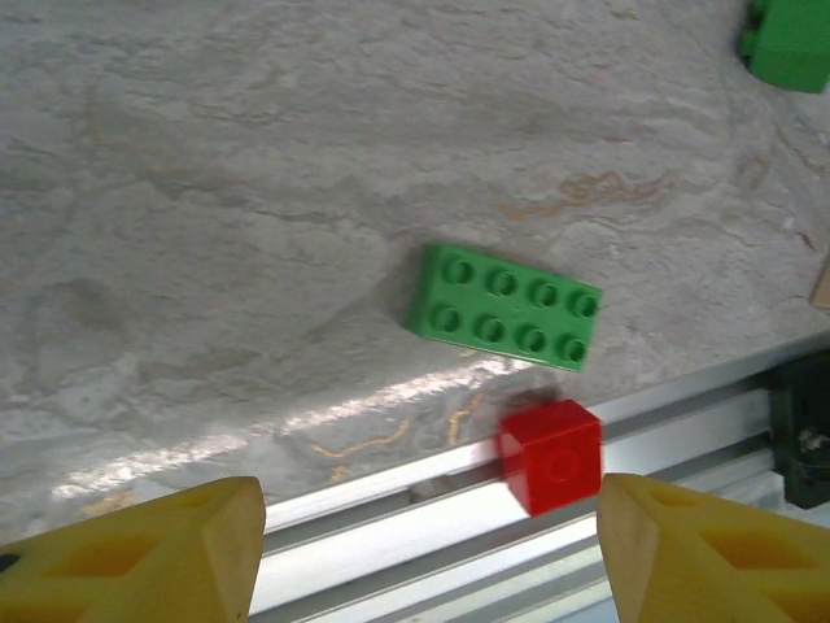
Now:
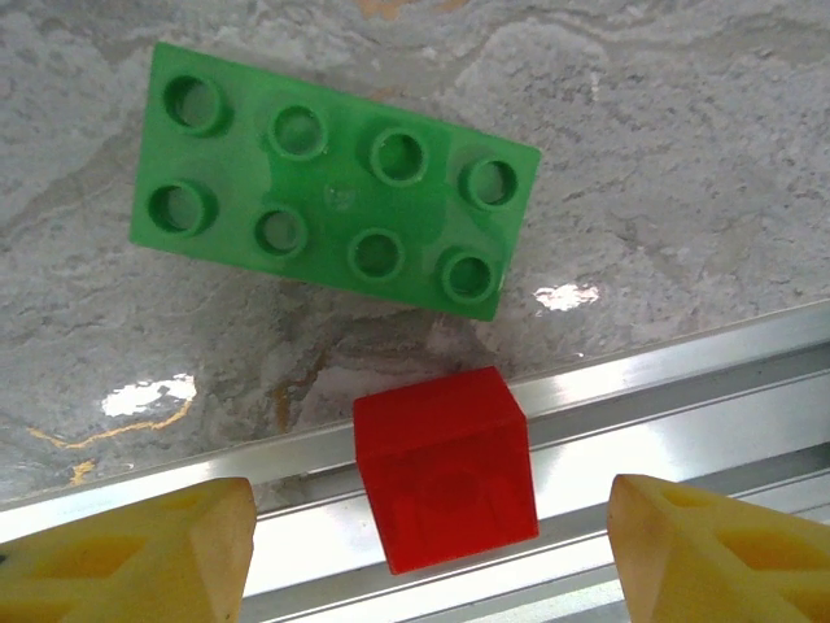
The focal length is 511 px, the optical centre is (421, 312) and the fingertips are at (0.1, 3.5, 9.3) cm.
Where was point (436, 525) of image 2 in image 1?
[555, 485]
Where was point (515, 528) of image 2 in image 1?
[592, 487]
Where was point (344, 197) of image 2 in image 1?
[520, 313]
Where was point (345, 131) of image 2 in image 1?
[523, 284]
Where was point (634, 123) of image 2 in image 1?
[633, 269]
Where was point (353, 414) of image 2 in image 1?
[497, 428]
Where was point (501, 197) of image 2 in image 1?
[590, 313]
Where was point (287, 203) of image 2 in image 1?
[493, 316]
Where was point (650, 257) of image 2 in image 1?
[643, 338]
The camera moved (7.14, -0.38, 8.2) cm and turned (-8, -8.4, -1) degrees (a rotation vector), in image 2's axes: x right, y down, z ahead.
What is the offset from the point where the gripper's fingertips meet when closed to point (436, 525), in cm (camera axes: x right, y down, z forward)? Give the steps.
In image 1: (555, 485)
Lens distortion: small
With the camera's turn undone = (555, 485) rotated by (8, 8.4, 1) degrees = (630, 418)
Disparity in x = 630 - 436 = 194 px
Pixels from centre = 630 - 421 = 209 px
Depth = (focal length × move right - pixels from centre × move ahead) / disparity = (511 × 7.14 - 209 × 8.2) / 194 = (3648.54 - 1713.8) / 194 = 1934.74 / 194 = 10.0 cm
Right of the camera = (x - centre x) × depth / focal length = (436 - 421) × 10.0 / 511 = 0.3 cm
Down from the camera = (y - centre y) × depth / focal length = (525 - 312) × 10.0 / 511 = 4.2 cm
Offset = (right, down, depth) - fingertips = (0.3, 4.2, 10.0) - (0.1, 3.5, 9.3) = (0.2, 0.7, 0.7) cm
Is that point where the fingertips would close? yes
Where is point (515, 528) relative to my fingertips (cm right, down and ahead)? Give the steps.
In image 1: (592, 487)
Lens distortion: small
With the camera's turn undone = (592, 487) rotated by (8, 8.4, 1) degrees = (669, 422)
Disparity in x = 669 - 515 = 154 px
Pixels from centre = 669 - 421 = 248 px
Depth = (focal length × move right - pixels from centre × move ahead) / disparity = (511 × 7.14 - 248 × 8.2) / 154 = (3648.54 - 2033.6) / 154 = 1614.94 / 154 = 10.5 cm
Right of the camera = (x - centre x) × depth / focal length = (515 - 421) × 10.5 / 511 = 1.9 cm
Down from the camera = (y - centre y) × depth / focal length = (528 - 312) × 10.5 / 511 = 4.4 cm
Offset = (right, down, depth) - fingertips = (1.9, 4.4, 10.5) - (0.1, 3.5, 9.3) = (1.8, 0.9, 1.2) cm
Is that point where the fingertips would close? maybe
